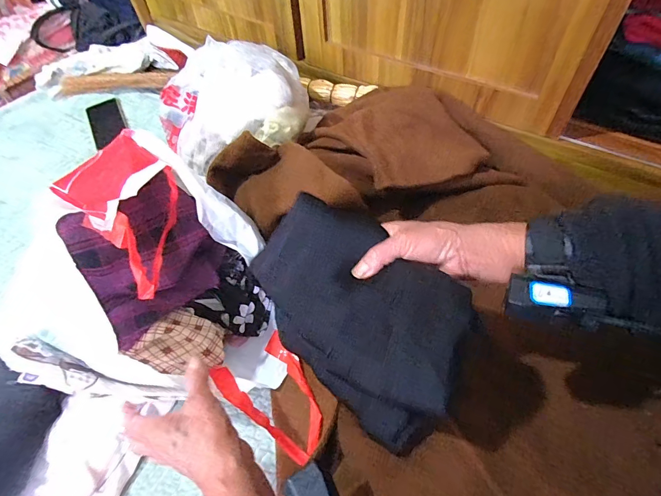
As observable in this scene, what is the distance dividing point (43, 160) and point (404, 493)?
2.919 ft

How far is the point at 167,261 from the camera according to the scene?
409 millimetres

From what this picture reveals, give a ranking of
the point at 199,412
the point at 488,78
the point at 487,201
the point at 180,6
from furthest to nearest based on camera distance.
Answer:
1. the point at 180,6
2. the point at 488,78
3. the point at 487,201
4. the point at 199,412

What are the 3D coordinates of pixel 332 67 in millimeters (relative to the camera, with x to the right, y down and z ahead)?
(6, -400, 812)

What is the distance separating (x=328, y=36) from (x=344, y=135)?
293mm

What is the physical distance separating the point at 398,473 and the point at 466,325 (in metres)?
0.136

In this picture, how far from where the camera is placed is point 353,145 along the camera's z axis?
60.0 cm

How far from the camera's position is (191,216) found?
1.377ft

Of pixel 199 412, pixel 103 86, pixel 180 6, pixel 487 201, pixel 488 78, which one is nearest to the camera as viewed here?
pixel 199 412

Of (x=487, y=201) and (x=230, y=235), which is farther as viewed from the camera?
(x=487, y=201)

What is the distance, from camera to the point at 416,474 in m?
0.303

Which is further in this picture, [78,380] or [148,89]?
[148,89]

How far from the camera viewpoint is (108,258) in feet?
1.292

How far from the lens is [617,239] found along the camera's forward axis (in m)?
0.282

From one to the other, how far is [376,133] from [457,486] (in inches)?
19.46

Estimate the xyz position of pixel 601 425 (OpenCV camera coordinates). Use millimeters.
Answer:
(300, 196, 406)

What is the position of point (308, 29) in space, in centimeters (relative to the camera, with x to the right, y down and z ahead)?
(-4.7, -46.4, 77.8)

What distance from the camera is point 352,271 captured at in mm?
353

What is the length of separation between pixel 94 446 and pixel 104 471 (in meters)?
0.031

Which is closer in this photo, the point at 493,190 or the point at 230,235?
the point at 230,235

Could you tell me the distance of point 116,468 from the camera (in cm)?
42.8

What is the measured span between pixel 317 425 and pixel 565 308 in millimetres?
266

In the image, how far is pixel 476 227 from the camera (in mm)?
335
